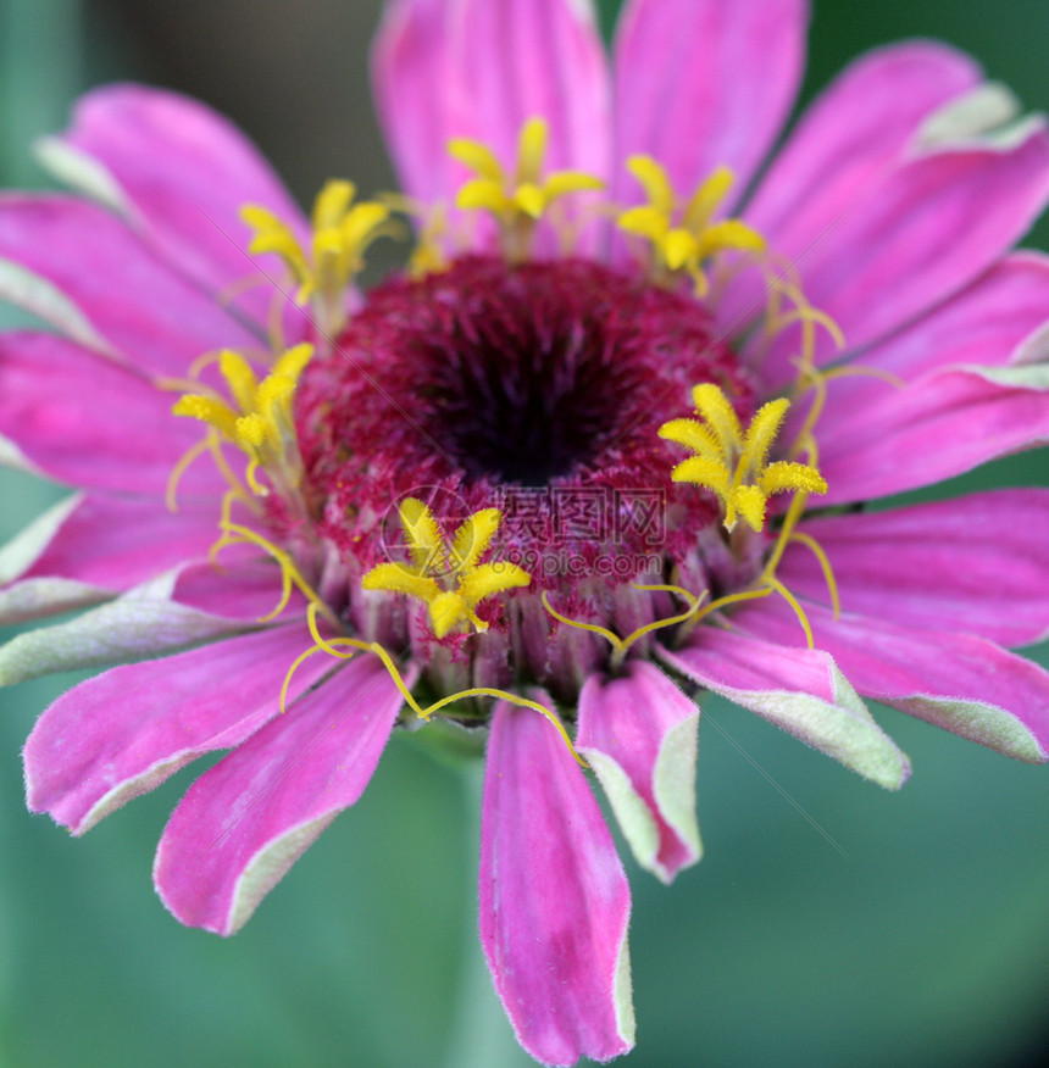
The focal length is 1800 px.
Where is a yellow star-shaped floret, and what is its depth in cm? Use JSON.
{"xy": [447, 567], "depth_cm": 7.7}
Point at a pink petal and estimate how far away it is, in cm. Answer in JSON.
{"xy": [156, 721], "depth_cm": 7.6}
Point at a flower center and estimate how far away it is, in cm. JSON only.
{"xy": [506, 384], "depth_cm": 8.9}
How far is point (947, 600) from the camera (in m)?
0.08
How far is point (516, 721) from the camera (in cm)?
7.9
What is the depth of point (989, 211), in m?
0.09
